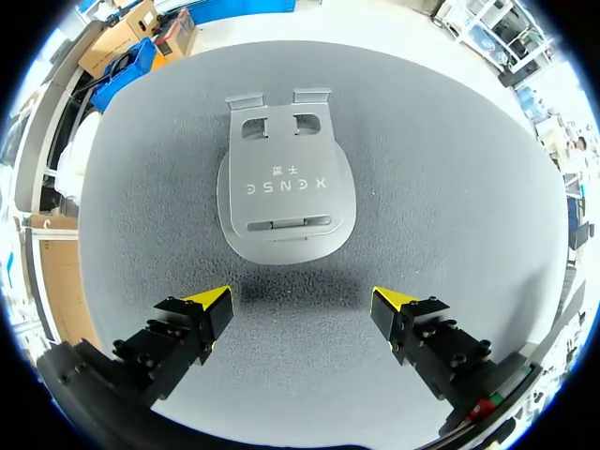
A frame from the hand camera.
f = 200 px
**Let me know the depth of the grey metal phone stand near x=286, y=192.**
Approximately 9.8 cm.

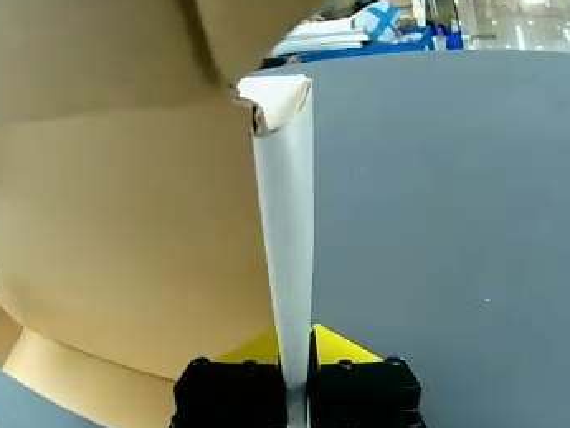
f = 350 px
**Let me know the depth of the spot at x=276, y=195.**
Approximately 6.4 cm.

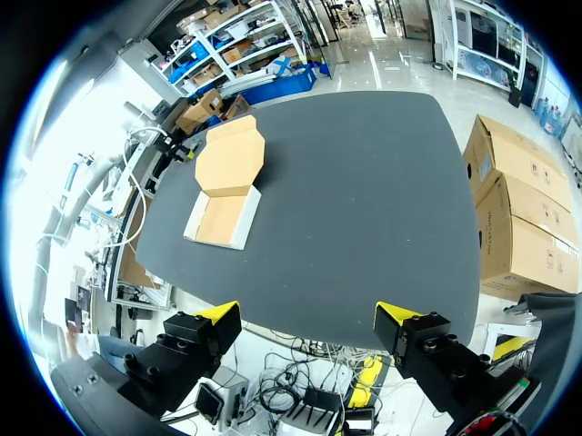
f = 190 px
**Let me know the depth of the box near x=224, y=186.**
Approximately 44.6 cm.

